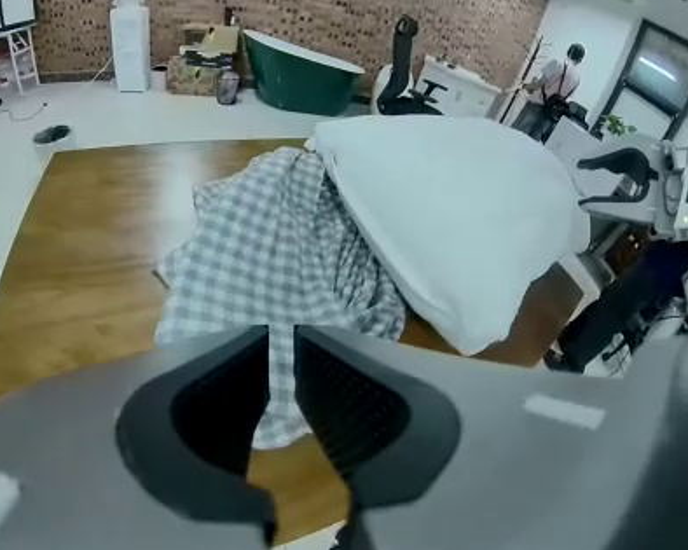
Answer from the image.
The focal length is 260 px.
Prompt: camera distance: the point at x=248, y=128 less than the point at x=325, y=91? Reply YES or NO.
Response: YES

Prompt: camera distance: the point at x=397, y=9 less than the point at x=177, y=72? Reply YES or NO.
Response: NO

Prompt: camera distance: the point at x=100, y=53 less than the point at x=49, y=140? Reply YES or NO.
Response: NO

Prompt: Measure the straight-line distance from the point at x=248, y=128 to the point at x=72, y=44. [m]
Response: 2.39

